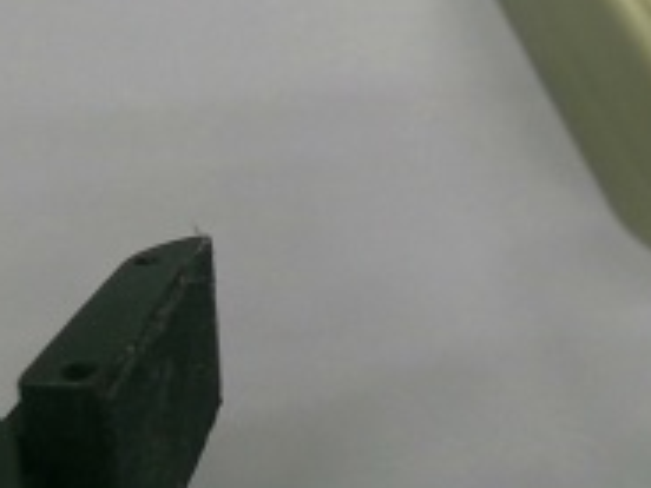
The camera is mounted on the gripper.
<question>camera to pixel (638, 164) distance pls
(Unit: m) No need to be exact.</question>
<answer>0.15</answer>
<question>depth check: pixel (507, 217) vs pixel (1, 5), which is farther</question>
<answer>pixel (1, 5)</answer>
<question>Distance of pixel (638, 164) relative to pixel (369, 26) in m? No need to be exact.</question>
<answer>0.07</answer>
